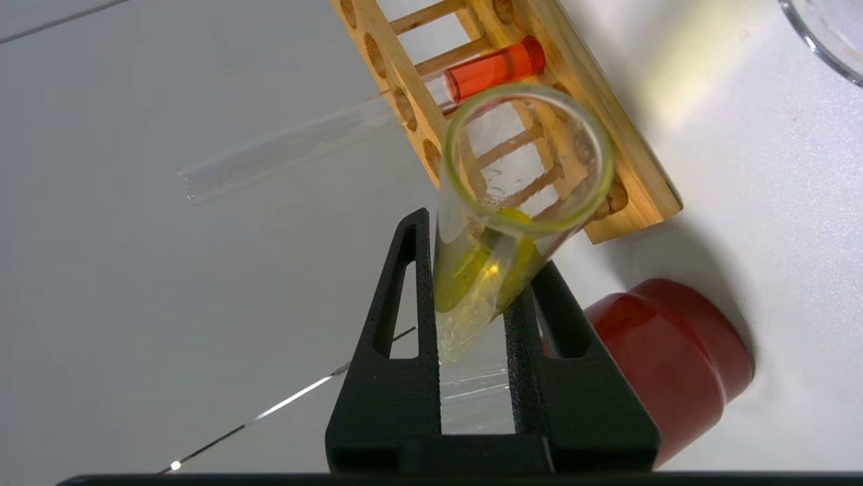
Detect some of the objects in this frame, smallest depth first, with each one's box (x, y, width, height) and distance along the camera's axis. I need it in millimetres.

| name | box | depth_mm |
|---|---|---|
| glass test tube | [179, 36, 366, 168] | 184 |
| red jar | [585, 279, 168, 187] | 197 |
| wooden test tube rack | [331, 0, 351, 244] | 199 |

